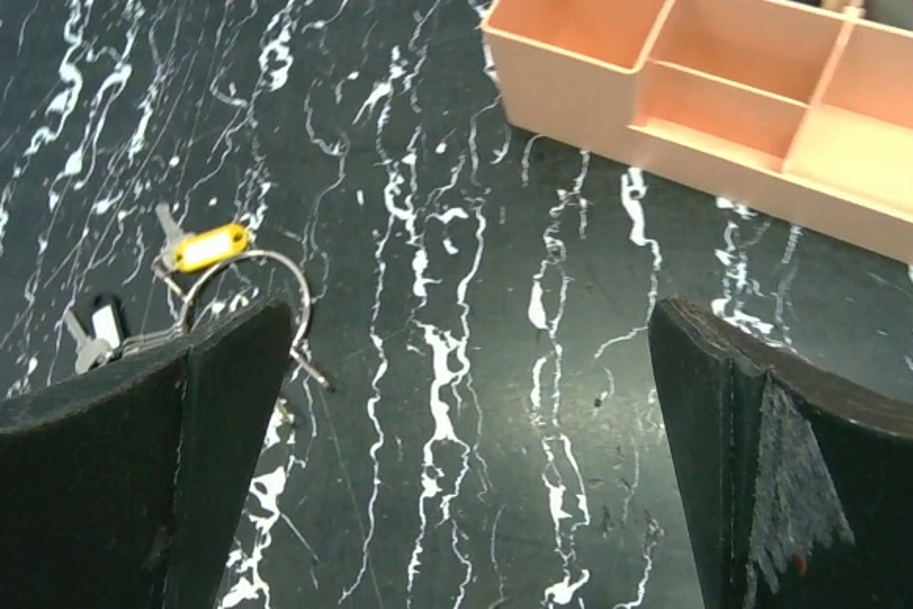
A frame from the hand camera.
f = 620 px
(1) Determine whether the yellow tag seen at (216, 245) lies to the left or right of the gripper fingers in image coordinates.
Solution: left
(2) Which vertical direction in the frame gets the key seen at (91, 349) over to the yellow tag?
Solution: up
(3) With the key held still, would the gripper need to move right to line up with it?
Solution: no
